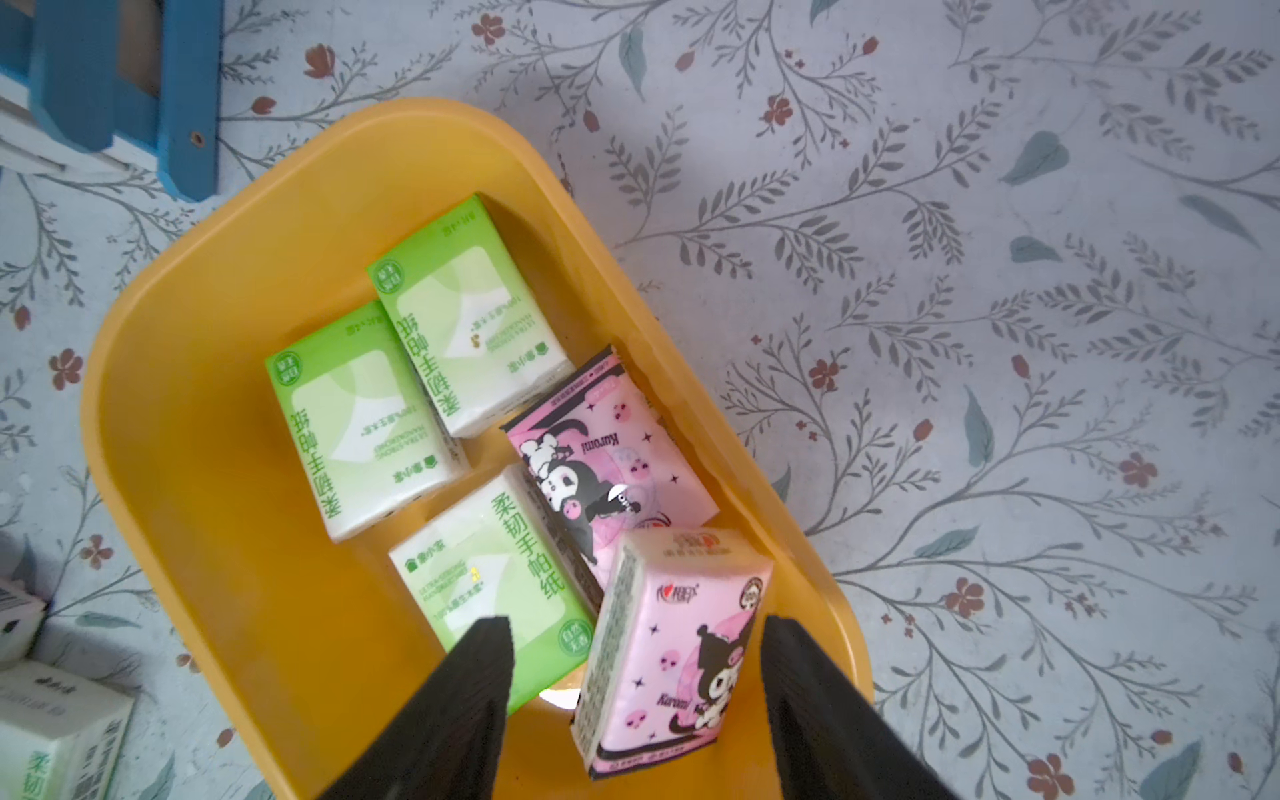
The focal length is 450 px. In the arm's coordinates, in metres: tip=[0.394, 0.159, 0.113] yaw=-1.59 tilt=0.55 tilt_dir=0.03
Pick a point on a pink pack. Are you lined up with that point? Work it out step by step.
Pink pack: pixel (665, 652)
Where the gripper would land: (640, 593)
Offset right in the image ≈ 0.007 m
Offset up in the image ≈ -0.019 m
Image right, in the arm's axes = (cos(yaw), sin(yaw)) = (cos(-1.59), sin(-1.59)) = (-0.019, -1.000)
Image up, in the arm's axes = (-sin(yaw), cos(yaw)) = (1.000, -0.019)
Move = offset right × image right + offset up × image up = 0.007 × (-0.019, -1.000) + (-0.019) × (1.000, -0.019) = (-0.019, -0.007) m
Target = tip + move = (0.394, 0.159) + (-0.019, -0.007) = (0.375, 0.152) m
Distance to move = √((-0.019)² + (-0.007)²) = 0.02025 m
Lined up (within 0.02 m)? 0.02025 ≥ 0.02, so no
